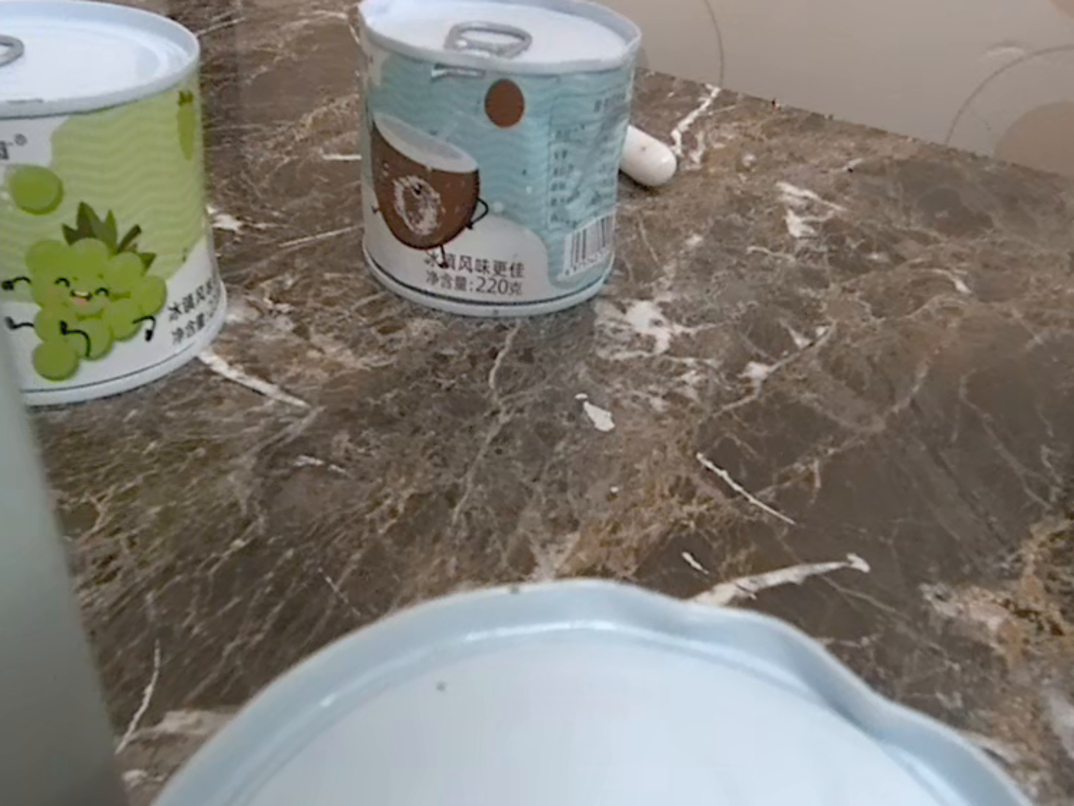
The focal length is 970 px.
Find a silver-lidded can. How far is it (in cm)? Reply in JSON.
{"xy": [494, 67], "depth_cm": 22.8}
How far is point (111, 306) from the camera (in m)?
0.211
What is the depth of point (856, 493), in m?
0.214
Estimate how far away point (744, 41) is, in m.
0.503
